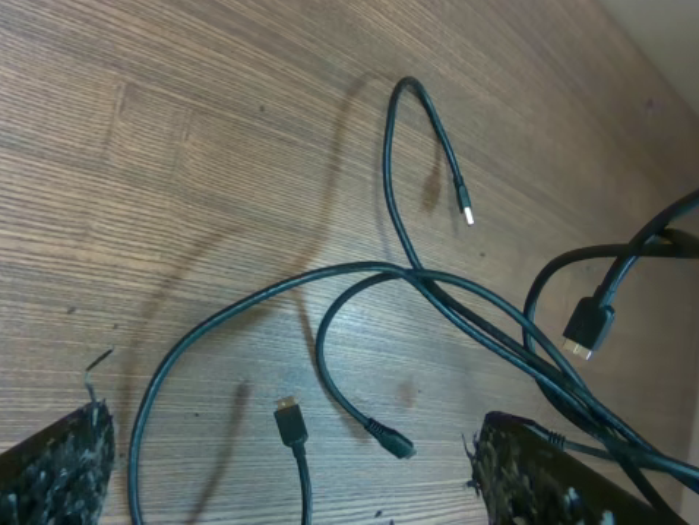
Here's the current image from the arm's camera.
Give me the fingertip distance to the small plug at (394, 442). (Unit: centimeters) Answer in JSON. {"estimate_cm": 25.8}
